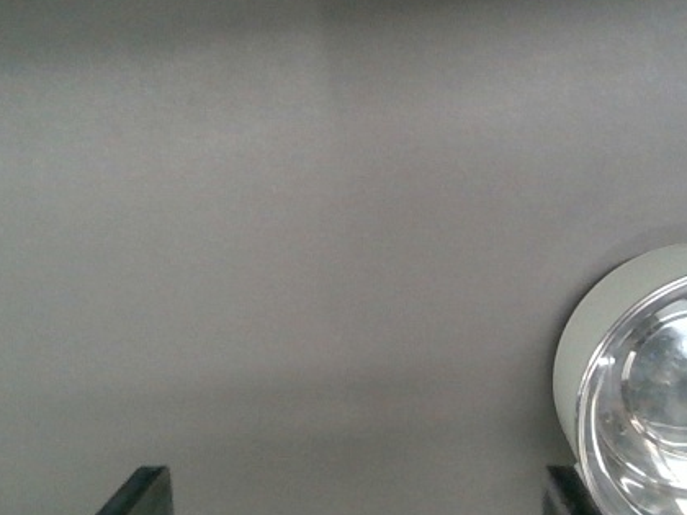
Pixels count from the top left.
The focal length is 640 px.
sensor-to-point [203, 308] distance: 0.66 metres
point [318, 448] depth estimate: 0.66 metres
closer one (point [620, 115], point [166, 509]): Point [166, 509]
point [404, 175] to point [166, 509] straight line: 0.48 metres
